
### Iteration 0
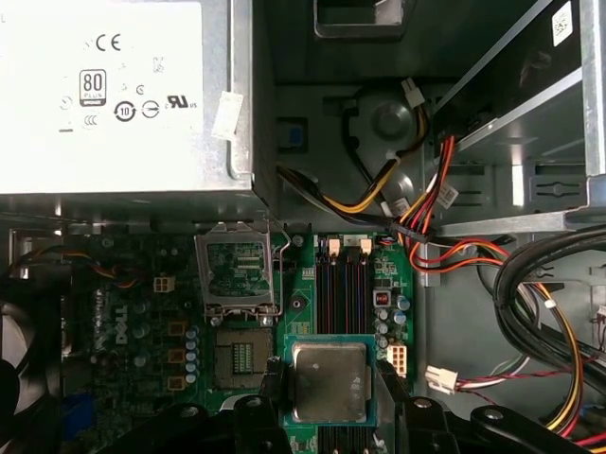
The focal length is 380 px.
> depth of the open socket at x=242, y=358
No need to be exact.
Roughly 25 cm.
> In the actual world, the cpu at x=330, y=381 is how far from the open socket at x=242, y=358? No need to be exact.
My estimate is 12 cm.

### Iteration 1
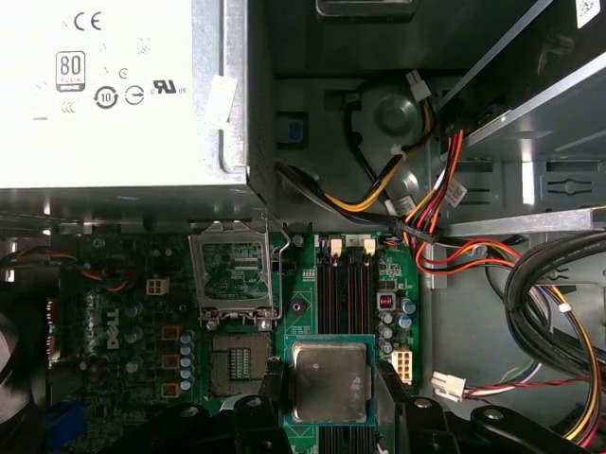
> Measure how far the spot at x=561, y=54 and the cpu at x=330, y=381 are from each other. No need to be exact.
Straight line: 15 cm.
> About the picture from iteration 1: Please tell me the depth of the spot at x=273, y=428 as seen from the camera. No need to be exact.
Its depth is about 9 cm.
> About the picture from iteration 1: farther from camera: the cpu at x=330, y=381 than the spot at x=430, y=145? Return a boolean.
False

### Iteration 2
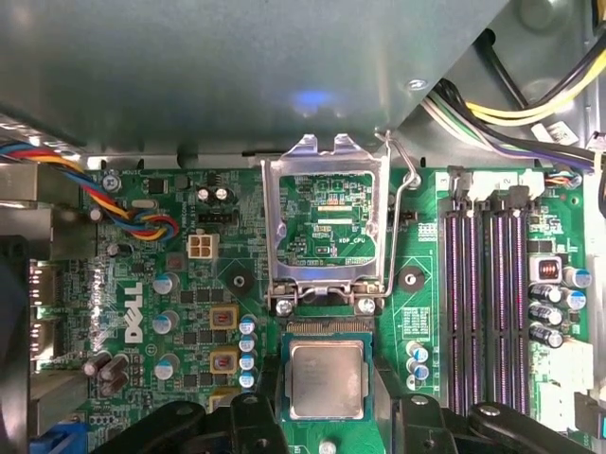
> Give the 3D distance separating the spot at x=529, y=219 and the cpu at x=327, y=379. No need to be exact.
Just about 11 cm.
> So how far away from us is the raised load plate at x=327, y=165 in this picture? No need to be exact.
Depth: 14 cm.

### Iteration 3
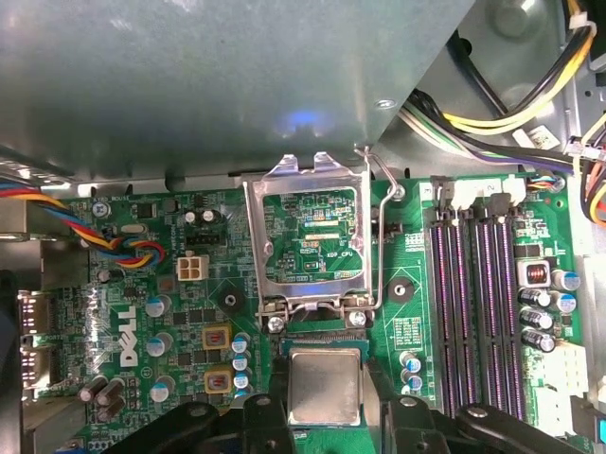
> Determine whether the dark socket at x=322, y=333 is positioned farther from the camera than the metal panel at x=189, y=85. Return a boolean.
True

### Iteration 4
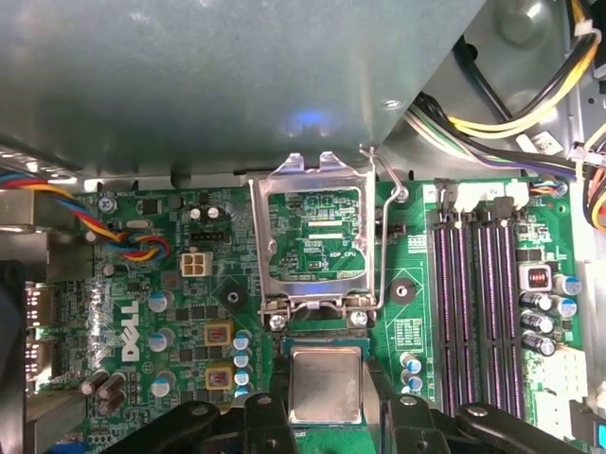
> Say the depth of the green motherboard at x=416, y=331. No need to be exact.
17 cm or so.
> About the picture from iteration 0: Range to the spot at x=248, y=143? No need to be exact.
The camera is 12 cm from the spot at x=248, y=143.
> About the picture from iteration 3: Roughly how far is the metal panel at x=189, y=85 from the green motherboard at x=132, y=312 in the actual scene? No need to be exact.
That's roughly 12 cm.
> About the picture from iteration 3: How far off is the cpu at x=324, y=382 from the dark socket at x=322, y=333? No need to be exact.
The distance is about 2 cm.
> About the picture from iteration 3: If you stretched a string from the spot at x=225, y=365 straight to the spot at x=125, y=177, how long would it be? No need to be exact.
About 9 cm apart.
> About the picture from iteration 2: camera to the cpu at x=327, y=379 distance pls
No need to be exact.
Approximately 15 cm.
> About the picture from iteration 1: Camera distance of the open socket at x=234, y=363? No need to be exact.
That's 24 cm.
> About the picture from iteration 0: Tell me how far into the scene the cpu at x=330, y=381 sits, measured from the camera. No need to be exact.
15 cm, roughly.
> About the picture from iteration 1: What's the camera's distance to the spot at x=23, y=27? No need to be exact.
About 11 cm from the camera.
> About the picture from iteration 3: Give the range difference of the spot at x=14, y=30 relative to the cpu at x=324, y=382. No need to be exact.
Roughly -10 cm.
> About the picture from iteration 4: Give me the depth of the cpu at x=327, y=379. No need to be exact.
That's 16 cm.
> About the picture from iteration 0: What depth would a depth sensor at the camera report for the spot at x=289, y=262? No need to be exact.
The spot at x=289, y=262 sits about 26 cm away.
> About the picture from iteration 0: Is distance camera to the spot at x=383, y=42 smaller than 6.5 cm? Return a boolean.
False
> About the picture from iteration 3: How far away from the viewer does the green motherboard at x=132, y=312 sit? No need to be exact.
I'd say 16 cm.
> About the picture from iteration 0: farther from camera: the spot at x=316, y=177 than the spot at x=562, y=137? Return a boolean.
True
